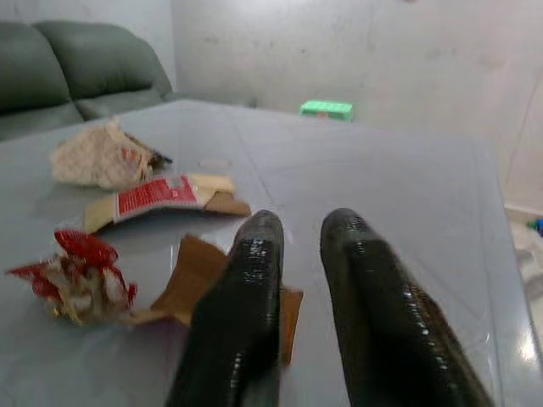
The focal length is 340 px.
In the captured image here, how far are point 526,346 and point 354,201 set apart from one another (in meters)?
0.221

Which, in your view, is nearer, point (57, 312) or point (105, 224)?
point (57, 312)

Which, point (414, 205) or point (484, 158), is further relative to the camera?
point (484, 158)

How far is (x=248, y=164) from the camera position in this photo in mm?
515

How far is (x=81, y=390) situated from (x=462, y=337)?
24.0cm

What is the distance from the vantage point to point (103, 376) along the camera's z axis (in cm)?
19.8

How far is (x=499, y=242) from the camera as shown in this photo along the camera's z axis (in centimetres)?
34.2

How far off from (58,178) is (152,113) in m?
0.482

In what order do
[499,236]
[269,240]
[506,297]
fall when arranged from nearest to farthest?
[269,240] < [506,297] < [499,236]

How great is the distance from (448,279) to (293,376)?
0.551ft

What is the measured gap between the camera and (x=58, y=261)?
0.763 ft

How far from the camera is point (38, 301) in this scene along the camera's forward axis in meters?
0.248

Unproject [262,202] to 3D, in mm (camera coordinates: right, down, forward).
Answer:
(-8, 3, 402)

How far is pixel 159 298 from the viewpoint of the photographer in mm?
245

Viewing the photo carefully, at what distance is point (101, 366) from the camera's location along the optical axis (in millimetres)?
203

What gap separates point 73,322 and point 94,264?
0.042 meters

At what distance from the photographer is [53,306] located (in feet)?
0.750

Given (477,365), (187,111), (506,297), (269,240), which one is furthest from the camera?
(187,111)

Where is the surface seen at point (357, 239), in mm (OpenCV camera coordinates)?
(20, 9, 77)

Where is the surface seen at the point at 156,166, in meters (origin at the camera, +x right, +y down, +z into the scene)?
(-0.154, -0.045, 0.470)

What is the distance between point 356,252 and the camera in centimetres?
7.2

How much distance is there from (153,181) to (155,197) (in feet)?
0.173
